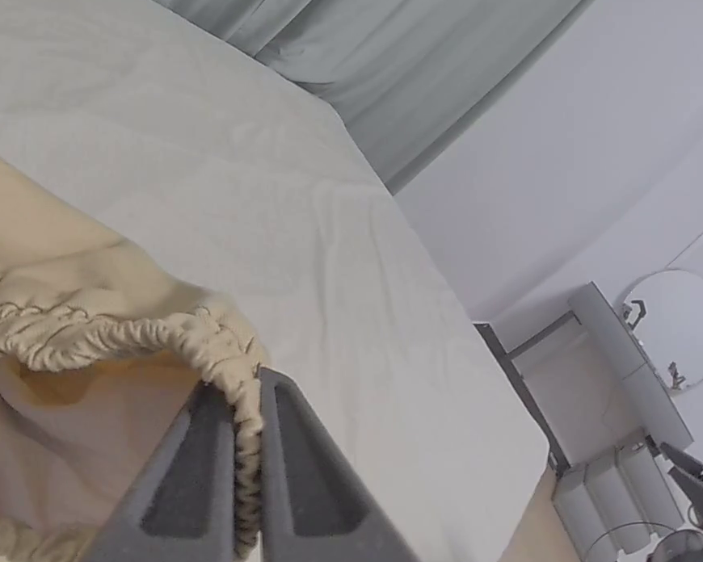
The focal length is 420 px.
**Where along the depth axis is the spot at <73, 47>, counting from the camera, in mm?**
487 mm

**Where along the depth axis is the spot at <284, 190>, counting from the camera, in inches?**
31.6 in

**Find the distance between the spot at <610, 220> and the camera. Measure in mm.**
2203 mm

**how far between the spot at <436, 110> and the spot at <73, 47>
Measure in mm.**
1738 mm

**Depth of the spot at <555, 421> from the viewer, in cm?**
258.8 cm

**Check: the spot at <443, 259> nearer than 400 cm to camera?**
Yes

